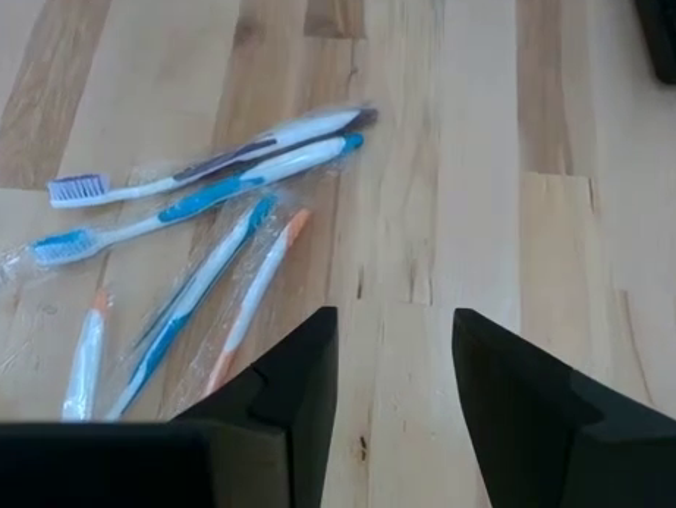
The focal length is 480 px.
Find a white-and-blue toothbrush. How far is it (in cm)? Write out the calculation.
Location: (169, 325)
Endpoints: (116, 399), (264, 197)
Span in pixels = sqrt((264 - 116)^2 + (399 - 197)^2) = 250 px
Actual span ≈ 12.6 cm
Depth = focal length * actual span / span in pixels = 480 * 12.6 / 250 = 24.2 cm
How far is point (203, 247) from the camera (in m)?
0.257
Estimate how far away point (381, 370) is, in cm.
23.4
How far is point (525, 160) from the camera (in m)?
0.265
